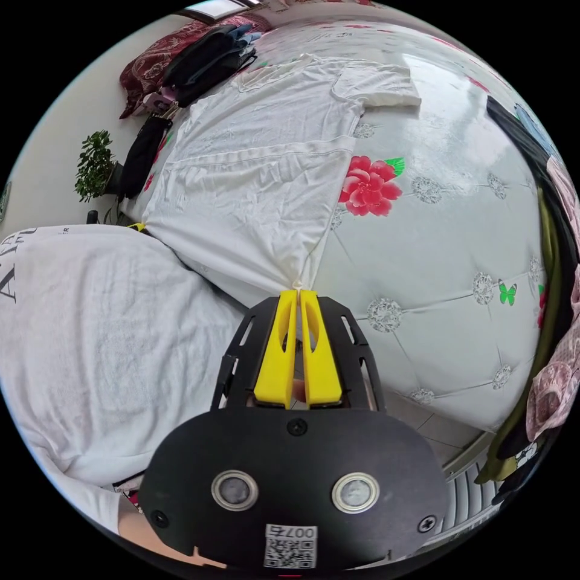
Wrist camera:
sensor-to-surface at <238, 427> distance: 0.044 m
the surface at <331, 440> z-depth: 0.040 m
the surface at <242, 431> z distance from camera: 0.043 m
